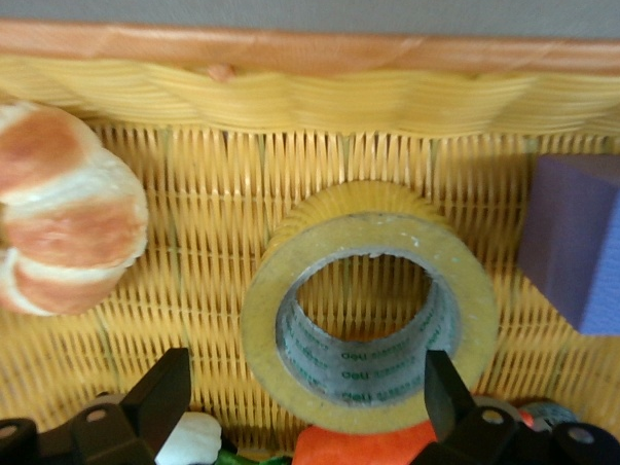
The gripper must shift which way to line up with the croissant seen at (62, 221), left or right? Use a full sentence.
To grasp the croissant seen at (62, 221), the jaws have to slide left.
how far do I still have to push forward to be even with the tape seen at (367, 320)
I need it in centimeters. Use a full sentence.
The along-axis distance from the fingertips to the tape seen at (367, 320) works out to 6.5 cm.
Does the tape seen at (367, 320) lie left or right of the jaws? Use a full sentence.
To line up with the tape seen at (367, 320), the gripper must shift right.
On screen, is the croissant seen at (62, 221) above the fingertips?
Yes.
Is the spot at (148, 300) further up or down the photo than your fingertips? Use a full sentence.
In the photo, the spot at (148, 300) appears further up.
